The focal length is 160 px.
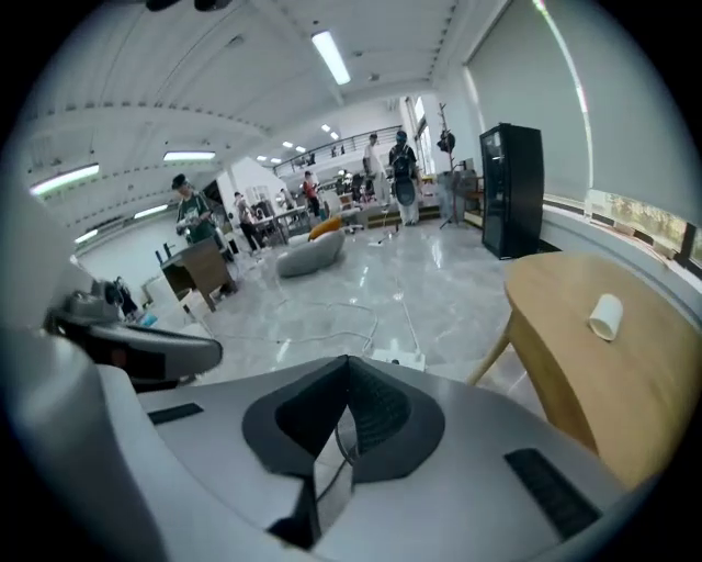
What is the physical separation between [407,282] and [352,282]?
1.477ft

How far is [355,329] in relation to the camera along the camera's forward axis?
891mm

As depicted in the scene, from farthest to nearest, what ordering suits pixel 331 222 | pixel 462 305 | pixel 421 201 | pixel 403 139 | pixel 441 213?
pixel 421 201, pixel 441 213, pixel 403 139, pixel 331 222, pixel 462 305

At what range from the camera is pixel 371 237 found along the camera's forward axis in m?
2.535

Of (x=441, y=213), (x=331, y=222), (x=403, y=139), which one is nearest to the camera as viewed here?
(x=331, y=222)

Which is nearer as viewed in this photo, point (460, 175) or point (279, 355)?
point (279, 355)

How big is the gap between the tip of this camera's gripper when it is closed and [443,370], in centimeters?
66.1

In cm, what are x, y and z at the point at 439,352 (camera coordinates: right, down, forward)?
(37.8, 32.6, 63.1)

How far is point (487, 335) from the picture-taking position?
617 millimetres

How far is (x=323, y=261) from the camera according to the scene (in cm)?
177.7

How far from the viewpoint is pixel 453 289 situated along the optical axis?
977mm

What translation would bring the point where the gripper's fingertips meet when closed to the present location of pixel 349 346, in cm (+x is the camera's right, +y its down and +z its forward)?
(-0.5, 29.3, 69.0)

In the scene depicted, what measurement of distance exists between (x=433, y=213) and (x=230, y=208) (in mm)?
5225

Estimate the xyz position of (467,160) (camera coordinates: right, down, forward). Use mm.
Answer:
(1831, -1840, 1972)

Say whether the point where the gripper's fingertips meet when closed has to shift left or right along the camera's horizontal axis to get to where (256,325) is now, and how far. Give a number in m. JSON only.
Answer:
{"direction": "left", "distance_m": 0.722}

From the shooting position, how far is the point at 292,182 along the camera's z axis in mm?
5536

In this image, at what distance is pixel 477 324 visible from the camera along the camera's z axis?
2.256ft

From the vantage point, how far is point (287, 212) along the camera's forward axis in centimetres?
360.4

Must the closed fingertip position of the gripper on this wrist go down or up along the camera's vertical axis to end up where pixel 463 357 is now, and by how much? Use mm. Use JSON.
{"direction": "down", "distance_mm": 278}

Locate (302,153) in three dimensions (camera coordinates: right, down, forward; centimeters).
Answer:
(-178.6, -449.3, 503.7)

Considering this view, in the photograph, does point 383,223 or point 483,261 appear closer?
point 483,261

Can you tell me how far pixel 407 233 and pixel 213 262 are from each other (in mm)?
2558

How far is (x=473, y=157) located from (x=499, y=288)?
7.709 feet

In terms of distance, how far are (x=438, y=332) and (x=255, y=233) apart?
4.493 m

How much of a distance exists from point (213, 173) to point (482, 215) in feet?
20.389

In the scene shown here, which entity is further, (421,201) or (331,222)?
(421,201)

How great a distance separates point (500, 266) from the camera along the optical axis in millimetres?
1037
